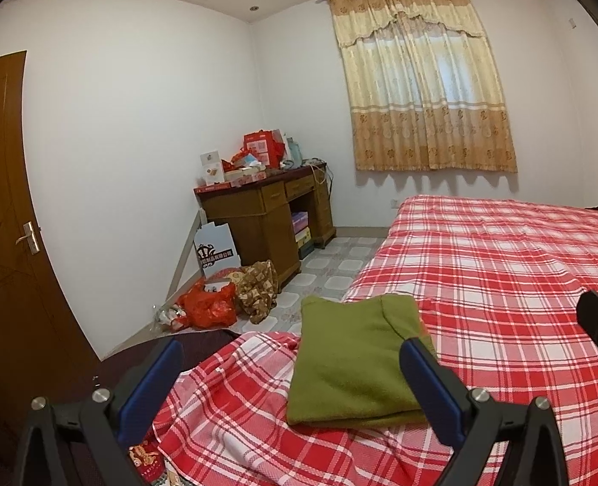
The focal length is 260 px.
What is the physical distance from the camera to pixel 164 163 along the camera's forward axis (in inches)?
59.54

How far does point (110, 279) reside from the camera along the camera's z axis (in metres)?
1.185

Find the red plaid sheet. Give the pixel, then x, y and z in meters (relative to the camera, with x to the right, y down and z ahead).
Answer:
(509, 272), at (0.542, 0.061, 0.503)

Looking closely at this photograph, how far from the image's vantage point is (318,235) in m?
2.365

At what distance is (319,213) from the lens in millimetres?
2325

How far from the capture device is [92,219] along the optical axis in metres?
1.088

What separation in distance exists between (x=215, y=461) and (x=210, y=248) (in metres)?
1.658

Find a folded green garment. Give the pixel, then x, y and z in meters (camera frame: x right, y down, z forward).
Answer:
[351, 362], at (0.067, 0.147, 0.295)

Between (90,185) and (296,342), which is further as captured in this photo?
(90,185)

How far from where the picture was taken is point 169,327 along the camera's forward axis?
1.466 metres

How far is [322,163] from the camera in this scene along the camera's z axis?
235.9 centimetres

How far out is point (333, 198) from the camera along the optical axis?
8.389 feet

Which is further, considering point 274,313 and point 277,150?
point 277,150

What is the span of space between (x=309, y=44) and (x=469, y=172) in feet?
6.316

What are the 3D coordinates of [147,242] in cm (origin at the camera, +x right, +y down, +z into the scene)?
(-93.8, -1.7, 142.6)

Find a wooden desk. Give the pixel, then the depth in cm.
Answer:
[262, 217], 162.4 cm

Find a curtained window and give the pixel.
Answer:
(424, 93)

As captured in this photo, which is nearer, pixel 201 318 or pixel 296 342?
pixel 296 342

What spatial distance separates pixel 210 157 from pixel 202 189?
234 mm

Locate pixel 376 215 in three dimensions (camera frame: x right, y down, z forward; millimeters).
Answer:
(739, -266, 2417)

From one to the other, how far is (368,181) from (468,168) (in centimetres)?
94.6
